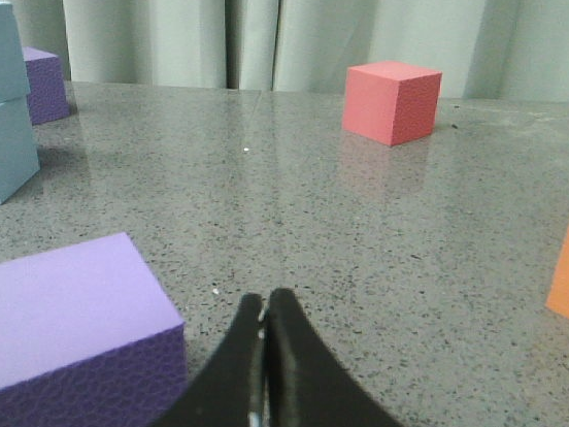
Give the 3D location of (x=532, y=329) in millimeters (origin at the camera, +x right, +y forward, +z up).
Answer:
(116, 247, -54)

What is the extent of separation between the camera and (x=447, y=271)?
0.937 ft

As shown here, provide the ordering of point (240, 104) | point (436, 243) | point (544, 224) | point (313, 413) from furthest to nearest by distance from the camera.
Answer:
point (240, 104) → point (544, 224) → point (436, 243) → point (313, 413)

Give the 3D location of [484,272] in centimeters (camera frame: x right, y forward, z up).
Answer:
(11.0, 28.7, -3.2)

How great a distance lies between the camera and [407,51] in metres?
0.60

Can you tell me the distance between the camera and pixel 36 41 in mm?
628

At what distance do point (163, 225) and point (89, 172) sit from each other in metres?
0.10

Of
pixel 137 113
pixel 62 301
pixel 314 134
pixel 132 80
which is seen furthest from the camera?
pixel 132 80

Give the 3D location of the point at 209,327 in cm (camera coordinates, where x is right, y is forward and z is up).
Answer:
(-3.5, 23.8, -5.3)

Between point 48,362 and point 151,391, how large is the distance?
0.03 meters

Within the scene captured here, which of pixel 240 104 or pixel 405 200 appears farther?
pixel 240 104

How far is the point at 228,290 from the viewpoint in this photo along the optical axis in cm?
26.3

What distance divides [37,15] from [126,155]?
32.9 cm

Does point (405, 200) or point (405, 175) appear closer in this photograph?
point (405, 200)

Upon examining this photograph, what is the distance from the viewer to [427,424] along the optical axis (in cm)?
19.7

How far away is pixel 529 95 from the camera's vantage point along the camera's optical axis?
0.63 meters

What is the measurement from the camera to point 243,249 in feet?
0.97

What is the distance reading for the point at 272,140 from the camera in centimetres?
45.9

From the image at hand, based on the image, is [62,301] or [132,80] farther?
[132,80]

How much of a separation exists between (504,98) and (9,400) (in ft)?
2.10

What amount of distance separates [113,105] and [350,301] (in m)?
0.39

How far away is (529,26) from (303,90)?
26.7cm

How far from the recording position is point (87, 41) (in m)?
0.61
